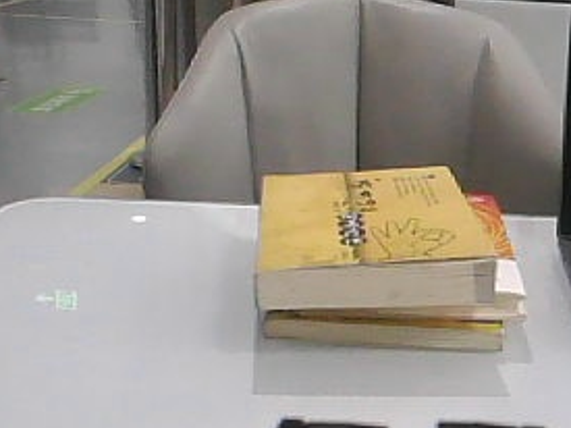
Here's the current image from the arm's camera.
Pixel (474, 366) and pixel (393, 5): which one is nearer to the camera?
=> That's pixel (474, 366).
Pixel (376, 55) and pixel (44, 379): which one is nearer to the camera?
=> That's pixel (44, 379).
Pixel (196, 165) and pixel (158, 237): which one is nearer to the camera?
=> That's pixel (158, 237).
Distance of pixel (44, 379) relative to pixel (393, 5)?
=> I'd say 749 mm.
